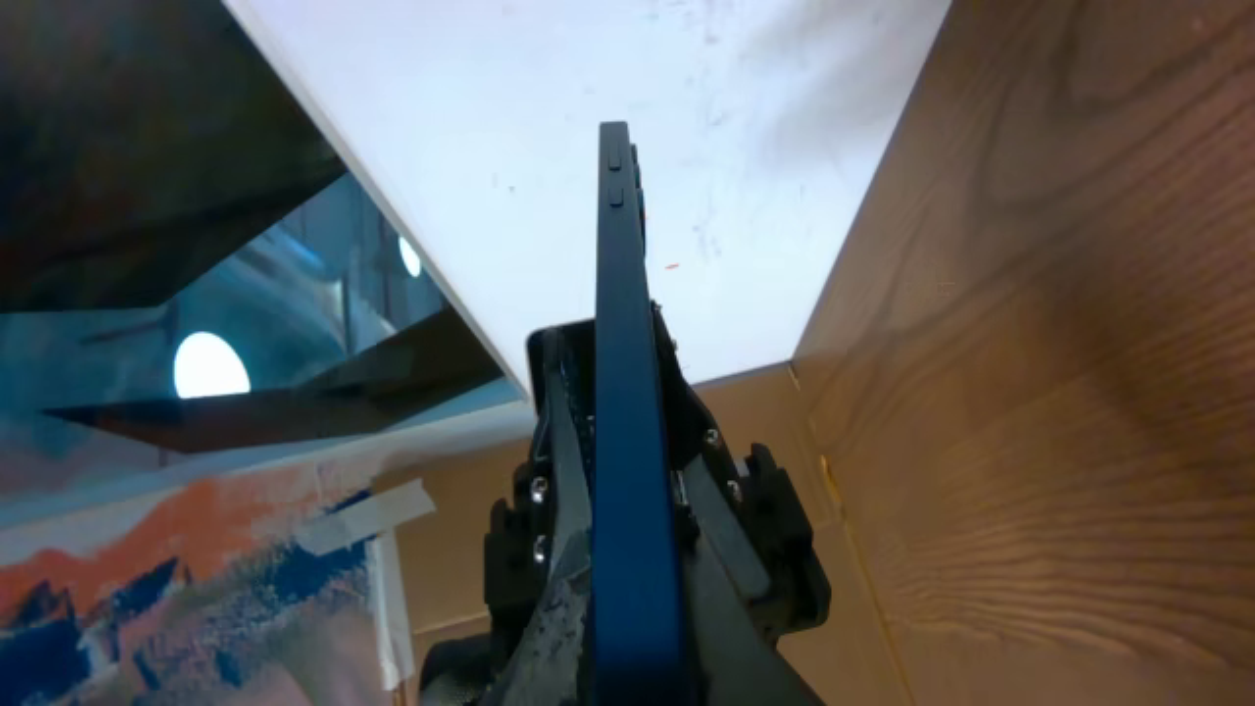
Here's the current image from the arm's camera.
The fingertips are 24.0 cm off the table.
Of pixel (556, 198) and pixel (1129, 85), pixel (556, 198) is higher.
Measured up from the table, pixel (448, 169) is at 30.1 cm.
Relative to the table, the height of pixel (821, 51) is 7.1 cm.
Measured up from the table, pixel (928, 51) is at 0.0 cm.
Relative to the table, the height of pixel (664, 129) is 16.6 cm.
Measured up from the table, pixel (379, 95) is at 31.5 cm.
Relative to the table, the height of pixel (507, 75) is 24.9 cm.
